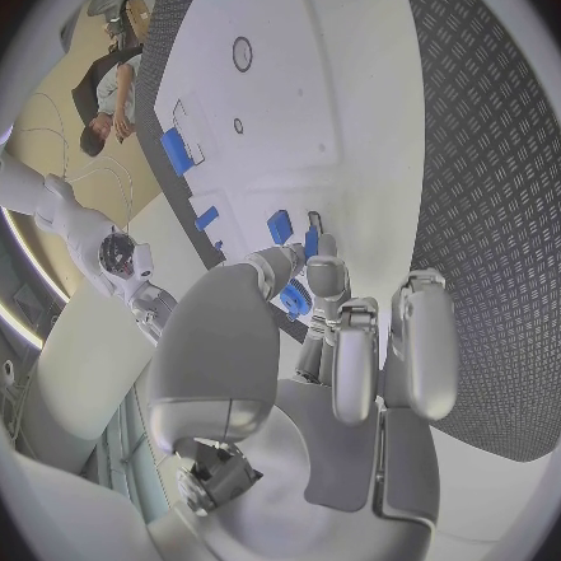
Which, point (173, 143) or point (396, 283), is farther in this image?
point (173, 143)

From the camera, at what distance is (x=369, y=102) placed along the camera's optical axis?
67 mm

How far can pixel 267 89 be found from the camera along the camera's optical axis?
0.094 meters

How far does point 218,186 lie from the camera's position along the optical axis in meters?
0.231

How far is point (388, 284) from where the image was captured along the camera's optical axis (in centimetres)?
12.9

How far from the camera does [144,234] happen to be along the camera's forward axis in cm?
143.8

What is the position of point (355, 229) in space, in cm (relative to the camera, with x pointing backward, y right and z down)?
(-12.3, 5.7, -3.1)

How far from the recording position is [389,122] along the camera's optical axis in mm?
67

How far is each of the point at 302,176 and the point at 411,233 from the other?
3.39 inches

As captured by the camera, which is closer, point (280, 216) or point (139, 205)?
point (280, 216)

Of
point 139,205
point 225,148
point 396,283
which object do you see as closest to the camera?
point 396,283

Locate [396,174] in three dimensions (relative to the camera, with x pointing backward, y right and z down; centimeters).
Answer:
(-8.1, 6.8, -5.0)

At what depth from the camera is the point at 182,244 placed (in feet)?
5.119

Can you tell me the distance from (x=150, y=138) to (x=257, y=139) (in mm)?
473

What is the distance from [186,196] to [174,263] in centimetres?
134.9

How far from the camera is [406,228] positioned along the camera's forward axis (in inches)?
3.71

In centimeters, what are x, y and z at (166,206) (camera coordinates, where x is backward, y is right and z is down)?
(-149.5, -117.0, -60.2)

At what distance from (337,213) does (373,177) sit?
3.7 cm

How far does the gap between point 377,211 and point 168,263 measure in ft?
5.908

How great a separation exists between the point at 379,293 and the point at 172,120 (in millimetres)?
349

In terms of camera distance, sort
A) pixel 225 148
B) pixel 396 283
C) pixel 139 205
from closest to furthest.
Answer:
pixel 396 283
pixel 225 148
pixel 139 205

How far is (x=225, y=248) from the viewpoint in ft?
1.090

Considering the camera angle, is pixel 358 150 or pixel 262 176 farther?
pixel 262 176
